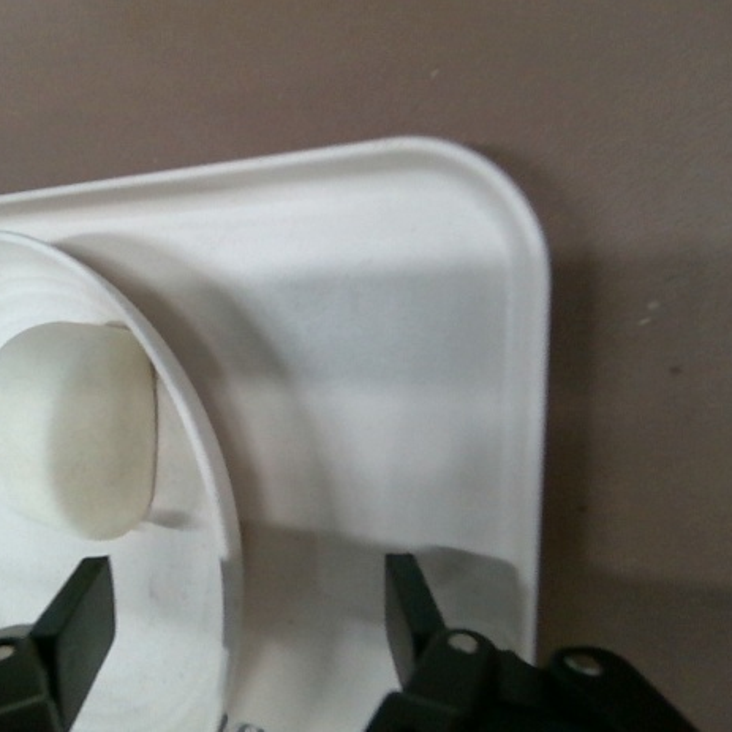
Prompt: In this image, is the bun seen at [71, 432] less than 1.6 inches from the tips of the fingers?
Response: no

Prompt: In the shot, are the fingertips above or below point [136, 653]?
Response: above

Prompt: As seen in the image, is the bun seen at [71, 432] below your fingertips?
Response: no

